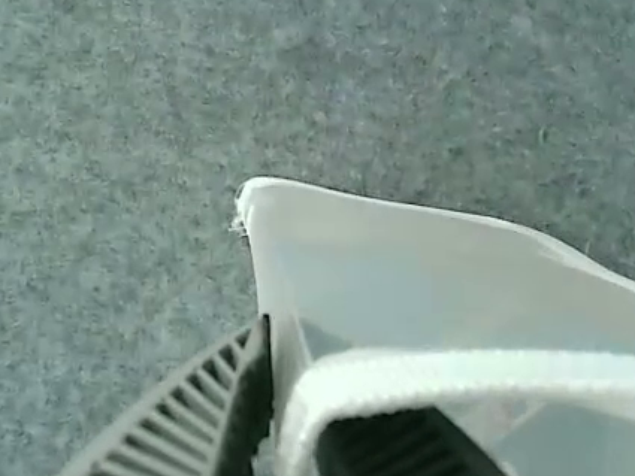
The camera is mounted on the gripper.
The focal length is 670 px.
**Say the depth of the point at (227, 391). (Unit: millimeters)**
roughly 114 mm

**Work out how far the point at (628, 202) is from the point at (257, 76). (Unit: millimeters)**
roughly 198 mm

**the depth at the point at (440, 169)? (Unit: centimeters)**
roughly 33.5 cm

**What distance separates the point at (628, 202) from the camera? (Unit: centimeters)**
roughly 33.8 cm

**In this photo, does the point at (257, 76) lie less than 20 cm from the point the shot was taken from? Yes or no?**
no

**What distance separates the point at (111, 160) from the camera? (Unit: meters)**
roughly 0.317 m

